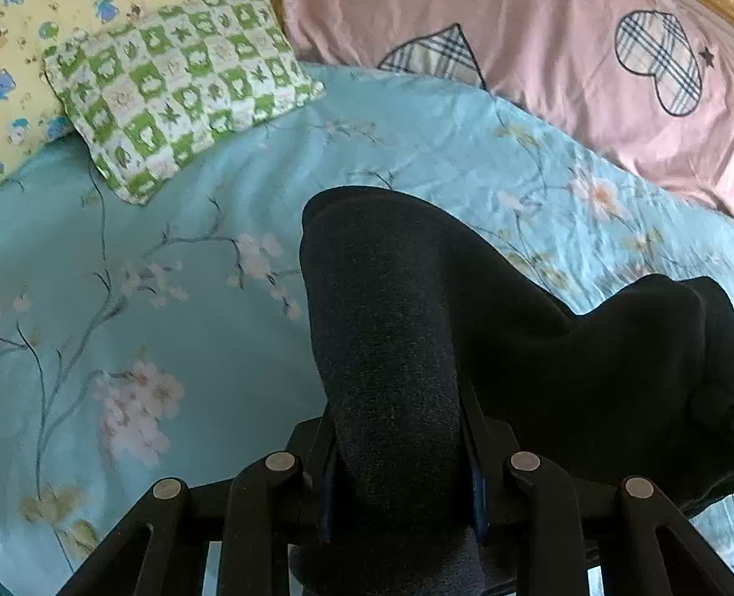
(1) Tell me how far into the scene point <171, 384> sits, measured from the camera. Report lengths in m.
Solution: Approx. 0.216 m
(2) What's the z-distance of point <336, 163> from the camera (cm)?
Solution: Approx. 41.0 cm
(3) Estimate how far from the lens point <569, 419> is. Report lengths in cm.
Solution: Approx. 12.3 cm
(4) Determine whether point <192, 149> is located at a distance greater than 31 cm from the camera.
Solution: Yes
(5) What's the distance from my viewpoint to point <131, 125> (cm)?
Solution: Approx. 31.7 cm
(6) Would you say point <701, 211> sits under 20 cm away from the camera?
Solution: No
